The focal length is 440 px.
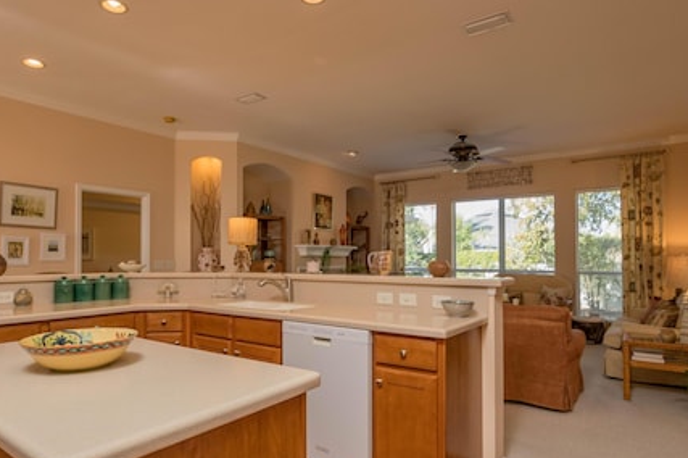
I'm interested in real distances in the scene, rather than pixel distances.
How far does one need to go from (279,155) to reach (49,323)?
14.1ft

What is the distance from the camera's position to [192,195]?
609 cm

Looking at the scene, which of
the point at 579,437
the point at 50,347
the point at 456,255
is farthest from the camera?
the point at 456,255

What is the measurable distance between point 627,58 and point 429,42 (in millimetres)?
1707

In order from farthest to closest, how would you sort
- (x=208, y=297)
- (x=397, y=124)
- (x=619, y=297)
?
(x=619, y=297), (x=397, y=124), (x=208, y=297)

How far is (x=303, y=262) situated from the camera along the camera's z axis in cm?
686

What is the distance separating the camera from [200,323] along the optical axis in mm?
3126

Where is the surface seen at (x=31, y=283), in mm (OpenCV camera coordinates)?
(-2278, 398, 3065)

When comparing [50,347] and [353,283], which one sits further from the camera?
[353,283]

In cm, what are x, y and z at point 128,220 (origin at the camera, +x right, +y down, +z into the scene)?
(-465, -17, 921)

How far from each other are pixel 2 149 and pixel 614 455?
18.5 ft

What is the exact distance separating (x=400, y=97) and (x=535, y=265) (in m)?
4.15

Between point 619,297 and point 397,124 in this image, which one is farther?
point 619,297

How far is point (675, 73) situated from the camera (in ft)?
13.4

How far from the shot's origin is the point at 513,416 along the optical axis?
3407 millimetres

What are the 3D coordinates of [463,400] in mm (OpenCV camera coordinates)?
(611, 888, 2221)

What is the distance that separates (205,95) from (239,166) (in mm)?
1409

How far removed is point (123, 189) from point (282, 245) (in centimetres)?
253

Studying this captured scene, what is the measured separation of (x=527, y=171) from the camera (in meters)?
7.30

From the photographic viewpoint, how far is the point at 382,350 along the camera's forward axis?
2.18 metres

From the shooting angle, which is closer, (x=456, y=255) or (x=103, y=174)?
(x=103, y=174)

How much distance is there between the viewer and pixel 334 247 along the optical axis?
23.9ft

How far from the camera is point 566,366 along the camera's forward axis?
11.4ft
